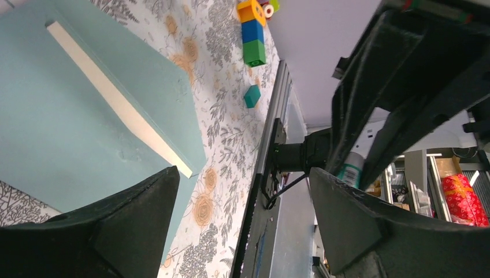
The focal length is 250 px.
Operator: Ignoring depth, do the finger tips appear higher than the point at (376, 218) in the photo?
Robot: yes
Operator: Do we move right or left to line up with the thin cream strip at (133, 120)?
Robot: left
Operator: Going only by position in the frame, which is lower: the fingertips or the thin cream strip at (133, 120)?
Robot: the fingertips
